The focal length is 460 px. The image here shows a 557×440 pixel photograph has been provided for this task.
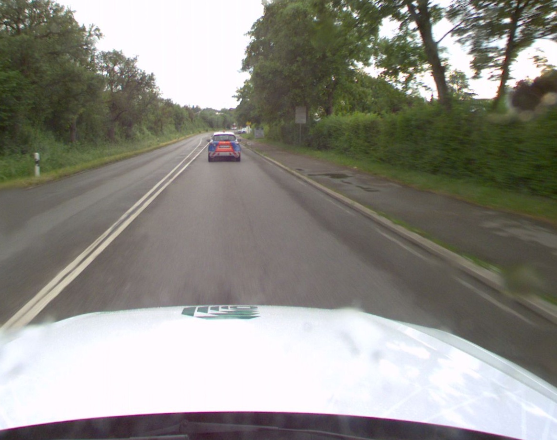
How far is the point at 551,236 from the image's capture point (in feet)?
21.8

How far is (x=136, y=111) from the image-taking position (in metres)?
44.8

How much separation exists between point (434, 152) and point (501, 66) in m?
3.27

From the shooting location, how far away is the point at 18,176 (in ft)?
51.3

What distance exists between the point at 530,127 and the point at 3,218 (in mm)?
10522

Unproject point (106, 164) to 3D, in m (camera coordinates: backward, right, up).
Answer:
(-22.65, -8.84, 2.72)

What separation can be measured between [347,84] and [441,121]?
50.9 ft

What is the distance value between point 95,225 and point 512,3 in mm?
13411

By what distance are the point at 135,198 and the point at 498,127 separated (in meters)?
8.44

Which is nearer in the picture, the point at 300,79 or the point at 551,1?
the point at 551,1

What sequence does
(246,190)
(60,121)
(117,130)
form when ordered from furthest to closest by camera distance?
(117,130)
(60,121)
(246,190)

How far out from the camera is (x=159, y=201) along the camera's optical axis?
9.47 m

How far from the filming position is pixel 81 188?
1239cm

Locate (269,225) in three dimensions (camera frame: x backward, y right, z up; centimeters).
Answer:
(-748, -19, -6)

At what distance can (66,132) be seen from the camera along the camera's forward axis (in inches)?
1275

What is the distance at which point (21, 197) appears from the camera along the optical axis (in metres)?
11.1

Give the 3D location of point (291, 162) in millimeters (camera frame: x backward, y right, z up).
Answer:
(-20406, 476, 2493)

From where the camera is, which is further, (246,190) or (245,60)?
(245,60)

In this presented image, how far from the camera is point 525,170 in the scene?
10435mm

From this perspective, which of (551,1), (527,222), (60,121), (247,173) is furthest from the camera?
(60,121)

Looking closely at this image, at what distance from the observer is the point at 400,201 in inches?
373

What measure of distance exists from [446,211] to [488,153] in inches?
172

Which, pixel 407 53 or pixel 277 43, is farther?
pixel 277 43
